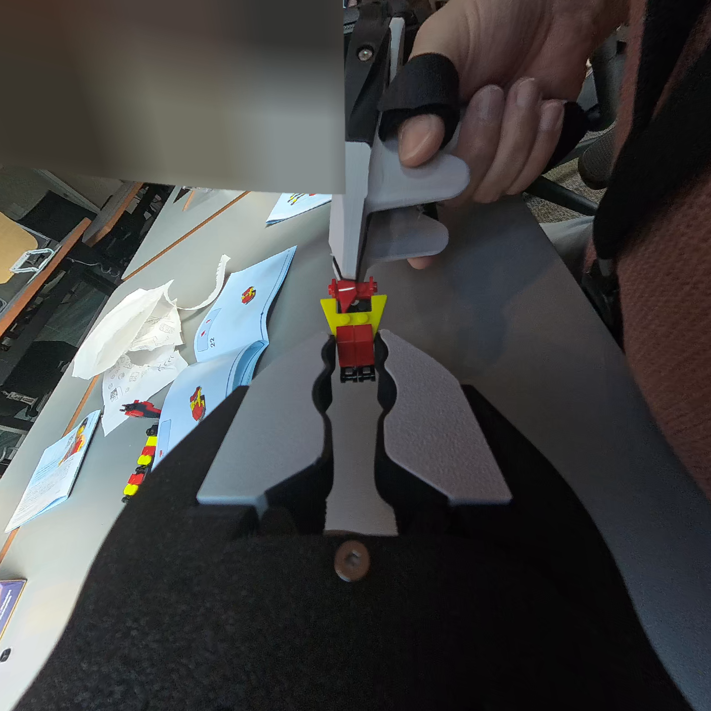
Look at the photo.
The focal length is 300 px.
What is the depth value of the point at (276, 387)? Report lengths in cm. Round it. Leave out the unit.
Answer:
9
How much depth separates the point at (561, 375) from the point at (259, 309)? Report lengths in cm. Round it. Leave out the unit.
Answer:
15
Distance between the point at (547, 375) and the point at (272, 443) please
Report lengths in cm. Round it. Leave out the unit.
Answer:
13
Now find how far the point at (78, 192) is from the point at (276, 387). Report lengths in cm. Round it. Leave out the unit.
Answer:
576
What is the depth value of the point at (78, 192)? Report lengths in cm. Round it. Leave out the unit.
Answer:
397
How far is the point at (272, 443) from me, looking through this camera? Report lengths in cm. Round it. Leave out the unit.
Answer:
7
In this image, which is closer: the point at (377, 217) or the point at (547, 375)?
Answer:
point at (547, 375)
